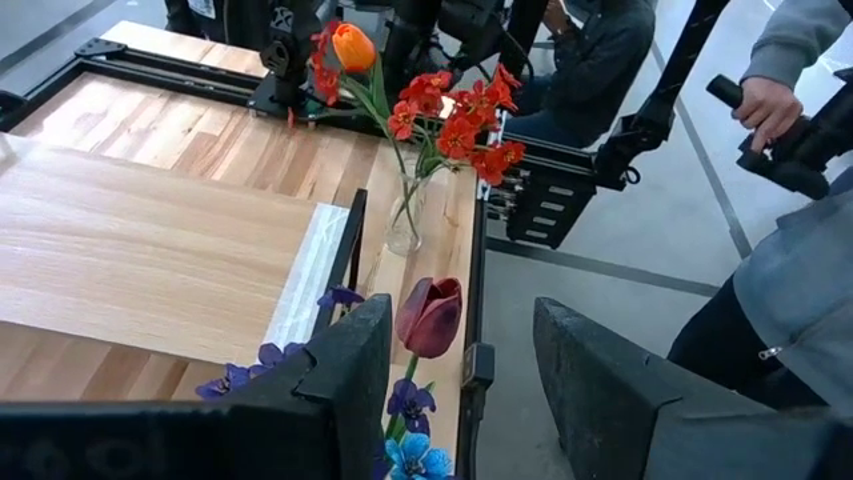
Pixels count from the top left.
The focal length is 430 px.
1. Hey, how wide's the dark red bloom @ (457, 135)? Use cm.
About 3.3 cm
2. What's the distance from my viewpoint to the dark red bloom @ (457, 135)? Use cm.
About 40.8 cm
